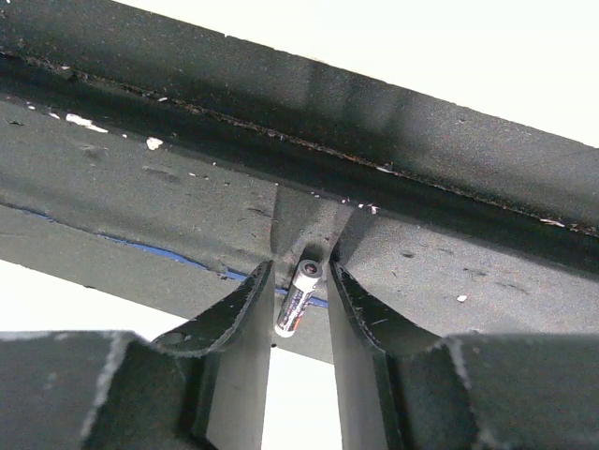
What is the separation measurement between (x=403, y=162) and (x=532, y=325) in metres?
0.089

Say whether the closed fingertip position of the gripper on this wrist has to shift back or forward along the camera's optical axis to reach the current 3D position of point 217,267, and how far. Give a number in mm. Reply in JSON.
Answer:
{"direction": "forward", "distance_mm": 20}

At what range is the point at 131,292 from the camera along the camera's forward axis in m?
0.205

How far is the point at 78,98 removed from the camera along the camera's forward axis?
0.130 m

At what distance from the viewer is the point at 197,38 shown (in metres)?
0.108

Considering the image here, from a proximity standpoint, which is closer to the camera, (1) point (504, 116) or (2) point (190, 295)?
(1) point (504, 116)

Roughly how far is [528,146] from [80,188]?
6.60 inches

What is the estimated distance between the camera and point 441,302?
0.495ft

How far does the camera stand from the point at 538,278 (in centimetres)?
13.0

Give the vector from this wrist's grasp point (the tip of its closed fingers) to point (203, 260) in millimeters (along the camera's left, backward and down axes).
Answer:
(45, -19, -2)

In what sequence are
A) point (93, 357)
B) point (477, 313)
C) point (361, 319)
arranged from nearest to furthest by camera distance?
point (93, 357)
point (361, 319)
point (477, 313)

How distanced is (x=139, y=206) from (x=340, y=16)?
0.109 m

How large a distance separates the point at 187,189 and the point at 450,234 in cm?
9.7

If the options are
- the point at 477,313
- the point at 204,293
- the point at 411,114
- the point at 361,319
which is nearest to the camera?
the point at 361,319

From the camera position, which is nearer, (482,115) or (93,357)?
(93,357)

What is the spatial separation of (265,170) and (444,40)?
6.7 centimetres

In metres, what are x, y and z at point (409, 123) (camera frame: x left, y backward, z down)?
(-0.033, -0.113, -0.032)

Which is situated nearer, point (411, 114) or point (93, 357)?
point (93, 357)

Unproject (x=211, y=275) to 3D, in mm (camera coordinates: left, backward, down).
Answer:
(44, -174, 23)

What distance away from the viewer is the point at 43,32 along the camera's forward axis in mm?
121

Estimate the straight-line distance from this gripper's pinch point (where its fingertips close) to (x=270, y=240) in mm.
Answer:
17

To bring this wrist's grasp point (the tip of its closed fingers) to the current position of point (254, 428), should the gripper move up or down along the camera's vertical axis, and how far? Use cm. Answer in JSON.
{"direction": "down", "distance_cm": 3.5}

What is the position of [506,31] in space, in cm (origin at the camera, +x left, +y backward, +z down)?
(-4.6, -8.1, -4.4)

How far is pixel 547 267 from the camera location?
126mm

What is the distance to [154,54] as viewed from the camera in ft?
0.379

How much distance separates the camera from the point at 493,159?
11.6 centimetres

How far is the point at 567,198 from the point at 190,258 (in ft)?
0.491
